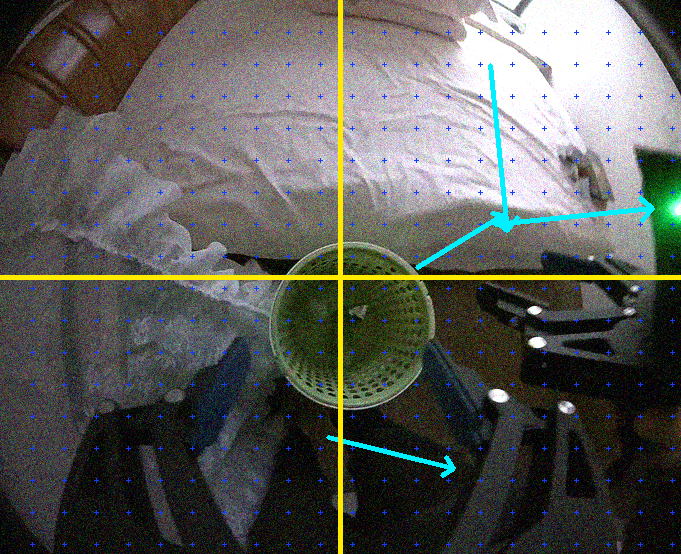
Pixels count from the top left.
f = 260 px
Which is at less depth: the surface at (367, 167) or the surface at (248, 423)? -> surface at (367, 167)
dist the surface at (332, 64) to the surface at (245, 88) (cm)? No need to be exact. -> 24
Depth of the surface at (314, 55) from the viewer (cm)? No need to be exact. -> 53
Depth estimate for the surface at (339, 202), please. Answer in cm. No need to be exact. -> 46
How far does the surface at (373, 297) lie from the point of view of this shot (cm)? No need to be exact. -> 61
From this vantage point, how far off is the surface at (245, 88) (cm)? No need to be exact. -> 48
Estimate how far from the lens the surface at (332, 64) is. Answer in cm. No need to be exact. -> 53
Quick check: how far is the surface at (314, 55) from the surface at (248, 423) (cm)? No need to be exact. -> 100
